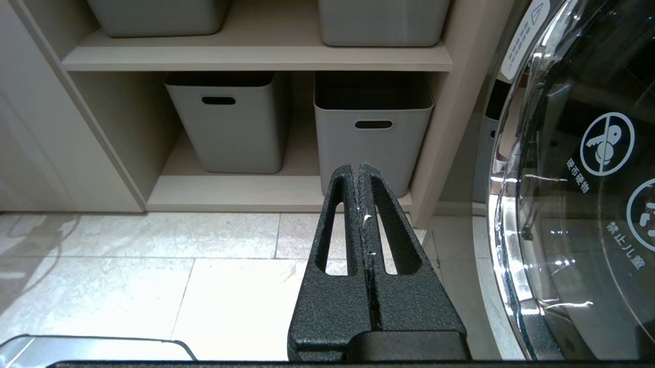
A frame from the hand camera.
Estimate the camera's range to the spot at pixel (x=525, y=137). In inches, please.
Roughly 15.7 in
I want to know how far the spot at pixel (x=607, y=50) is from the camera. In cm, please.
Roughly 28.6 cm
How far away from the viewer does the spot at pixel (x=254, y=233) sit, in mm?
Roughly 890 mm
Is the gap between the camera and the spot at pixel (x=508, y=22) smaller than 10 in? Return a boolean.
False
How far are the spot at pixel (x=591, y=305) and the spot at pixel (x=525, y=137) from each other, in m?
Roughly 0.194 m
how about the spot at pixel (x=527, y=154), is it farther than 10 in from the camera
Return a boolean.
True
